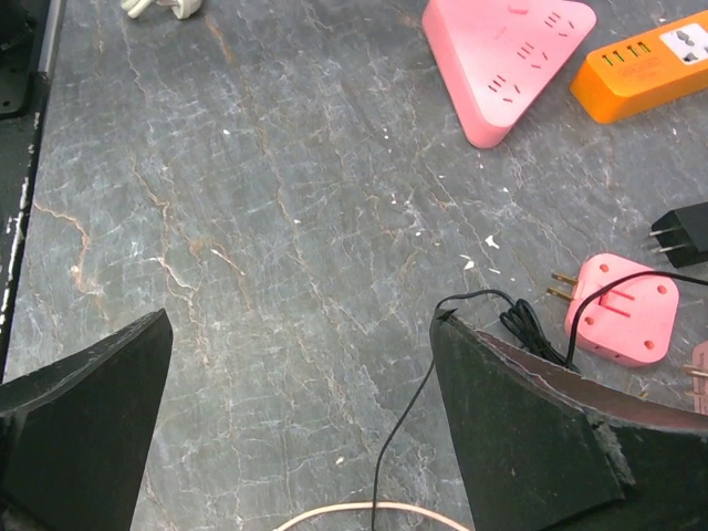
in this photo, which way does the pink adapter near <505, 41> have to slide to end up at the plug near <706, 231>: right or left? right
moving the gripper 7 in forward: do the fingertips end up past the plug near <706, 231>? Yep.
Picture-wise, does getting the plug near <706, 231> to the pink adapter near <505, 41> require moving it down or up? up
